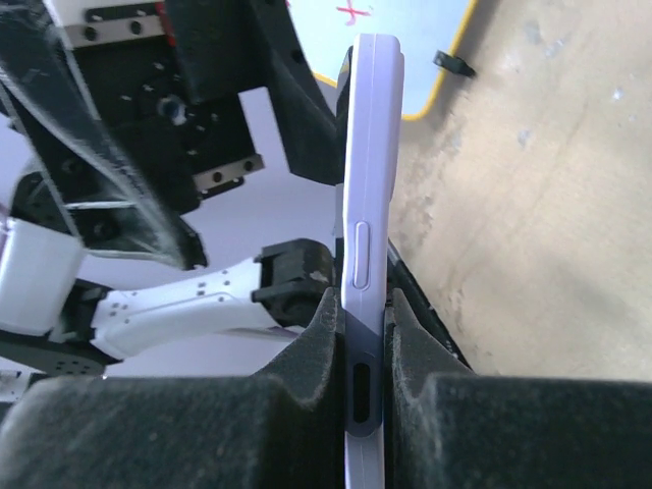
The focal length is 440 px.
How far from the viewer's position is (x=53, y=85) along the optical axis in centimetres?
18.1

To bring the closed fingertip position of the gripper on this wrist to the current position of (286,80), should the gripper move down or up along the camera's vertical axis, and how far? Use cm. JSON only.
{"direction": "up", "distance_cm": 9.9}

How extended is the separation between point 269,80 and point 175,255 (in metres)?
0.116

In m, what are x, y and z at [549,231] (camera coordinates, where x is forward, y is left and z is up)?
(0.293, -0.156, 0.009)

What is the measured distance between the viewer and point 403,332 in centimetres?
10.0

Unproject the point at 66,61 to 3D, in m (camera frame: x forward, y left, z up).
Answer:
(0.190, 0.104, 0.074)

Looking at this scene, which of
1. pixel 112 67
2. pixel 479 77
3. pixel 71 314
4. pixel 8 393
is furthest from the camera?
pixel 8 393

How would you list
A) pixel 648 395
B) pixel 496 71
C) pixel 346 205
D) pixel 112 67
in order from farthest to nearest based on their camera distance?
pixel 496 71 > pixel 112 67 > pixel 346 205 > pixel 648 395

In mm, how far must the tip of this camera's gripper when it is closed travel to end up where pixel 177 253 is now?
68

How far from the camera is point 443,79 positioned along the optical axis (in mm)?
495

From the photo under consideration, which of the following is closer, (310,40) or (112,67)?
(112,67)

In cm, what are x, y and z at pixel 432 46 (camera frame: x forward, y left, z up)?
(44.3, -10.9, 20.2)

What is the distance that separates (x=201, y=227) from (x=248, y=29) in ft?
1.813

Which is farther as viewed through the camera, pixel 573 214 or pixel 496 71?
pixel 496 71

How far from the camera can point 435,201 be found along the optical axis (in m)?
0.462

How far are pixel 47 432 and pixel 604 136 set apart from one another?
1.018 ft

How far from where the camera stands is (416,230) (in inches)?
19.46

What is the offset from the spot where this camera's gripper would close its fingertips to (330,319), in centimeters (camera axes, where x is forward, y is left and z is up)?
(-3.8, 1.2, -0.1)

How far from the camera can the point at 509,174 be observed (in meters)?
0.347

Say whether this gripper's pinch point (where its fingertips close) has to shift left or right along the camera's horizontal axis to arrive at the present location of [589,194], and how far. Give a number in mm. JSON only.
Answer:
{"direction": "right", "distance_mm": 153}

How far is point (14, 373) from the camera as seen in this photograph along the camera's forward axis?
3.527 ft

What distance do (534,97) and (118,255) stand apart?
0.311 meters

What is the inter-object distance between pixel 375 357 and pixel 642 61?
0.271m

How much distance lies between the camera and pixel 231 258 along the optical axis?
2.598ft

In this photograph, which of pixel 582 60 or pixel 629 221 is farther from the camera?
pixel 582 60

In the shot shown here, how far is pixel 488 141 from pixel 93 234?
0.317 metres

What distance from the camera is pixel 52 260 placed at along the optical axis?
385mm
